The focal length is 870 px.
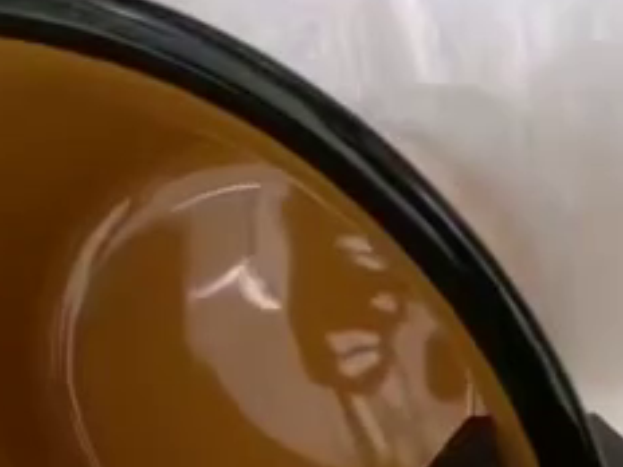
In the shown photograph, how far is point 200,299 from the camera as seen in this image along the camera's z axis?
6.15 inches

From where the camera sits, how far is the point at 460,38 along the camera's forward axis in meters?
0.158

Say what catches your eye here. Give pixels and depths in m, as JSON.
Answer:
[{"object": "mug", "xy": [213, 390], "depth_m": 0.156}]

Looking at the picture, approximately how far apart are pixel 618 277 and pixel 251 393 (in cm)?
6.9

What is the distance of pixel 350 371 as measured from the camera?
0.492 feet

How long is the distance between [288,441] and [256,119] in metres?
0.093

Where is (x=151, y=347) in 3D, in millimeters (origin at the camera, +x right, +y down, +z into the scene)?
(-27, 20, 156)

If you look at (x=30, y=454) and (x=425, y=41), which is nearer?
(x=30, y=454)

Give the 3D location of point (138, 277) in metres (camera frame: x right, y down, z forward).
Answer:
(-0.029, 0.008, 0.156)

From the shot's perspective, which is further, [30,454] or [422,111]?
[422,111]

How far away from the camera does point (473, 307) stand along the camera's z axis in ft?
0.219

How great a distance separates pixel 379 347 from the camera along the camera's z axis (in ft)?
0.479

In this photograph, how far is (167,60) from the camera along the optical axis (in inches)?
2.98

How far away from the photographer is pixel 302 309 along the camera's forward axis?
5.96 inches

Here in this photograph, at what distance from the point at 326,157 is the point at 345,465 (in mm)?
93

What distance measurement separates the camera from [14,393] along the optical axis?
5.37 inches

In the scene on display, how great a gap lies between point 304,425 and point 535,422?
8.8 cm
